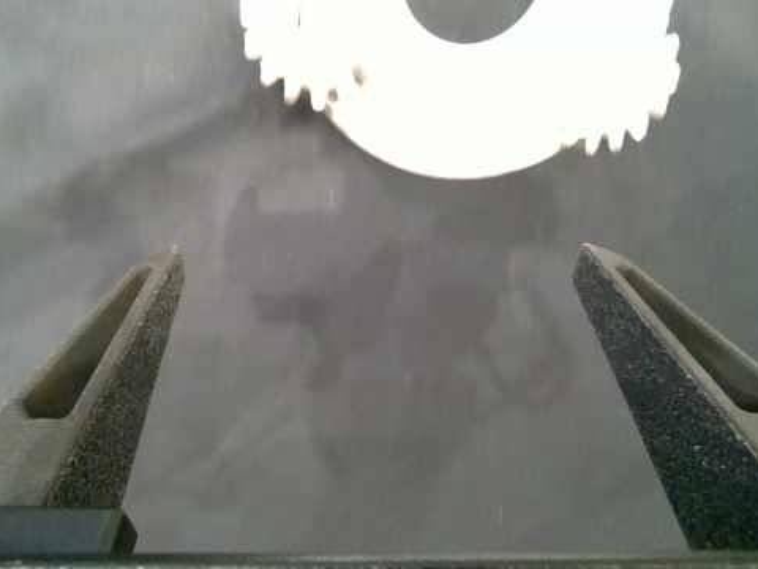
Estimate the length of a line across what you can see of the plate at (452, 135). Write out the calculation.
Real size ≈ 12.4 cm
Edges: (285, 90), (675, 90)
Apparent size = 675 - 285 = 390 px
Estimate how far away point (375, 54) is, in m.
0.19
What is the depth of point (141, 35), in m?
0.20
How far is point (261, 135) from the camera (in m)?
0.21
